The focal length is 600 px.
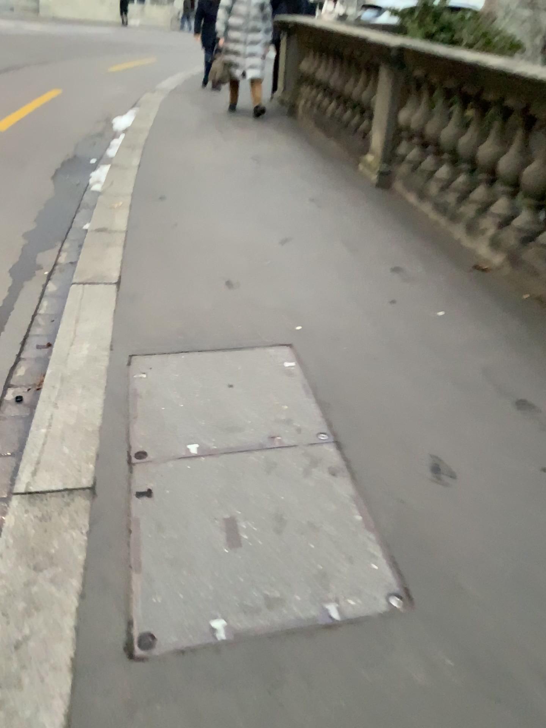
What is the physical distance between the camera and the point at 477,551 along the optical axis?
1.73 meters

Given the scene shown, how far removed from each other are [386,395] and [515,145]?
196 cm

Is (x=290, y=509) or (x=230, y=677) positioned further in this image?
(x=290, y=509)

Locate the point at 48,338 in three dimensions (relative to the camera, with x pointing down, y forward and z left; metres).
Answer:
(-0.08, 2.81, 1.05)

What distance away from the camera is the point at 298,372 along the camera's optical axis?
8.30 feet

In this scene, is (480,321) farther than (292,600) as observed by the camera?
Yes

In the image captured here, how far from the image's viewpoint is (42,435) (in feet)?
6.90

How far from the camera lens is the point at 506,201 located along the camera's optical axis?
3541mm

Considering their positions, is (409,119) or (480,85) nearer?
(480,85)

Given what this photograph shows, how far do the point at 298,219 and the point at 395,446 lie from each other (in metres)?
2.43

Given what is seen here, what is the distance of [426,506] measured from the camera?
6.18 feet

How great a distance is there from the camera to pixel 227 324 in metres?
2.87

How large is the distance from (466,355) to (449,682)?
158cm

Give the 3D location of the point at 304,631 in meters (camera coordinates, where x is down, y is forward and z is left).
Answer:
(0.69, 1.50, -0.08)

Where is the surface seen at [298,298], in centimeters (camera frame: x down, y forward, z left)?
(-30, 313, -14)

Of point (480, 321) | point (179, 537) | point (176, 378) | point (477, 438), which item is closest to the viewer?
point (179, 537)

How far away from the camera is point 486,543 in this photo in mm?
1761

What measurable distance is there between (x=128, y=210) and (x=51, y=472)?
8.71ft

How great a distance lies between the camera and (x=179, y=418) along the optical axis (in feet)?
7.30

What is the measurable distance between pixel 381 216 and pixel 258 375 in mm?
2304

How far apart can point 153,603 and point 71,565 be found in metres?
0.27

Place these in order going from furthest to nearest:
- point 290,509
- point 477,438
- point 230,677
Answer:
point 477,438 → point 290,509 → point 230,677

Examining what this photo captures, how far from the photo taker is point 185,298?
10.1 ft
